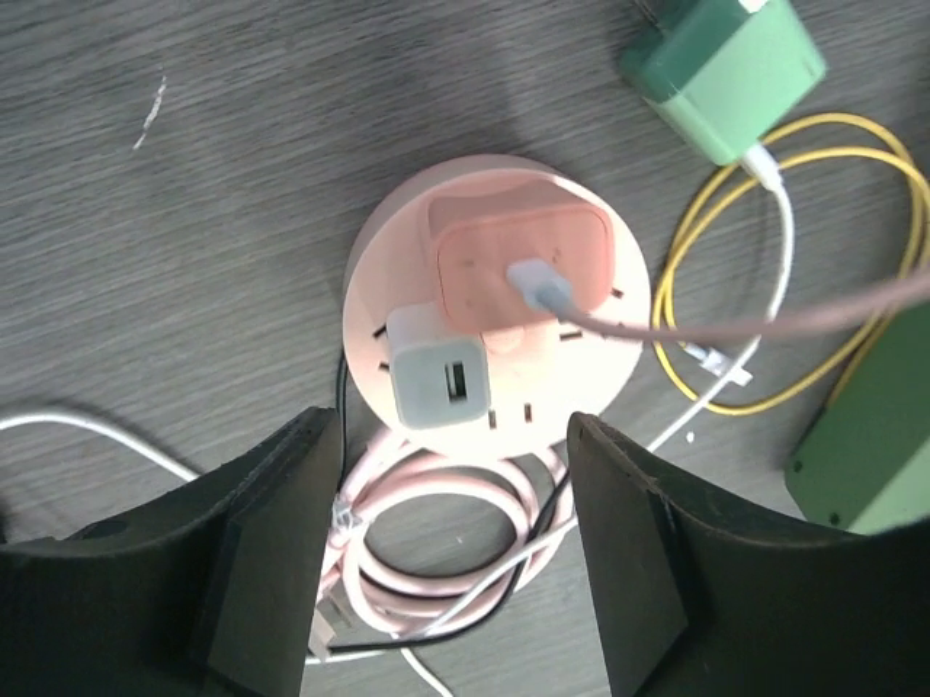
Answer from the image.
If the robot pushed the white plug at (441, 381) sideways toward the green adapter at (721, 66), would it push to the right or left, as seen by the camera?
right
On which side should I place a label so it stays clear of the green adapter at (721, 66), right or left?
left
